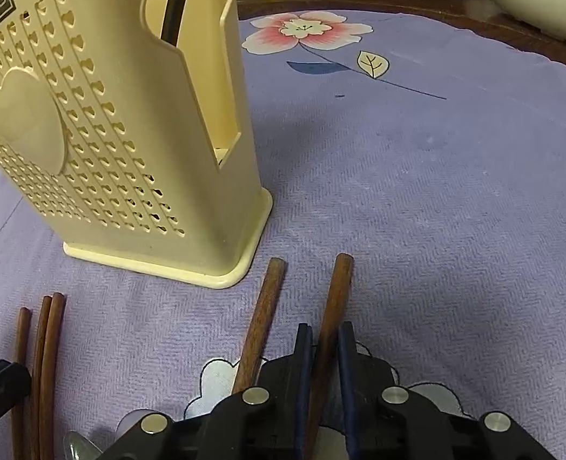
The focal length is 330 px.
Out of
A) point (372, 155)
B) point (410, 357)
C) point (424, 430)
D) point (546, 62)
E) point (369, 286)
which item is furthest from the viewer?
point (546, 62)

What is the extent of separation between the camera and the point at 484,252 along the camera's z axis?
0.134 metres

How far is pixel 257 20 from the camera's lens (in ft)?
1.292

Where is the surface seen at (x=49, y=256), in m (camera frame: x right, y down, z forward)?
(-0.159, 0.015, 0.183)

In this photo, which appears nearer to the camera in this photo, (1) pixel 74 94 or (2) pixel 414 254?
(1) pixel 74 94

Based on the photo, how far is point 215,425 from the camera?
6.5 centimetres

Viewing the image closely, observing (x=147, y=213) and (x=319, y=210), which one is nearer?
(x=147, y=213)

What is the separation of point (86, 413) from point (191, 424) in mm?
91

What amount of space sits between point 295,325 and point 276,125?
145 millimetres

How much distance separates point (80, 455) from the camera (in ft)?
0.287

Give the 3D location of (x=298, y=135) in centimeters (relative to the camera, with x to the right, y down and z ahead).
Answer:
(0.9, -6.2, 21.3)

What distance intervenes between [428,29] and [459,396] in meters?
0.406

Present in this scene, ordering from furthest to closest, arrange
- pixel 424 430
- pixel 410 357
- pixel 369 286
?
pixel 369 286 → pixel 410 357 → pixel 424 430

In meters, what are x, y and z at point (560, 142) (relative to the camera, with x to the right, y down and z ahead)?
(0.195, -0.067, 0.170)

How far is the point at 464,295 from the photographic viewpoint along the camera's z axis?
0.124 metres

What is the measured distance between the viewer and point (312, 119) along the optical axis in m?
0.223

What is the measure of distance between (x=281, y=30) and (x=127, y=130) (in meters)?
0.350

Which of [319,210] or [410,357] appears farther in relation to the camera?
[319,210]

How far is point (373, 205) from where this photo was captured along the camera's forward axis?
0.165 metres

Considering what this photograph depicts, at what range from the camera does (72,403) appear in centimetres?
12.1

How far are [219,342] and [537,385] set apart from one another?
13.4 cm

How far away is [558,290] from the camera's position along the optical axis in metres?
0.112

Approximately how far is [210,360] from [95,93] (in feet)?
0.353
